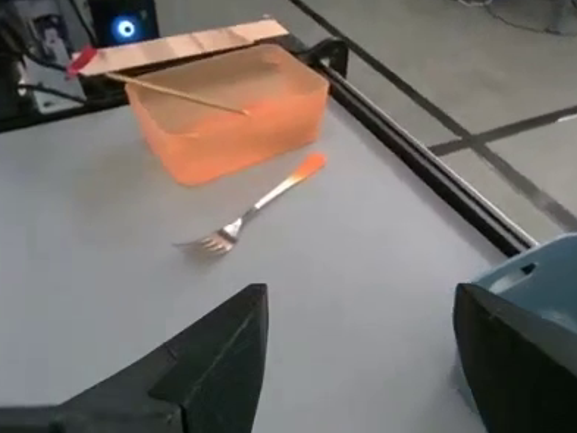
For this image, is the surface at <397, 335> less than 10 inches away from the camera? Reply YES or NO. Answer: NO
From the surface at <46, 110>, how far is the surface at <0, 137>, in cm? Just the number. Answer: 5.5
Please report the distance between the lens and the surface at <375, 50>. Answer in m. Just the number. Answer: 2.565
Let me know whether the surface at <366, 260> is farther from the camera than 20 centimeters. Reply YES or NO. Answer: YES
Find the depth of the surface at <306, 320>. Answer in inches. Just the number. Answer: 14.5
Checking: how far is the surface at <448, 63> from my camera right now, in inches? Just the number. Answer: 97.2
